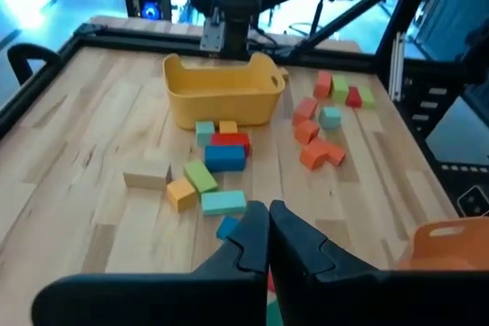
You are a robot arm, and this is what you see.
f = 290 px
**Question:** Closer to the jaws, the orange cube located at x=306, y=129 or is it the blue block located at x=224, y=158?
**Answer:** Go with the blue block.

**Question:** Lateral offset direction of the green block located at x=196, y=172 relative to the TCP: left or right?
**Answer:** Left.

**Question:** State whether the red block located at x=238, y=139 appears left or right of the gripper.
**Answer:** Going by the photo, left.

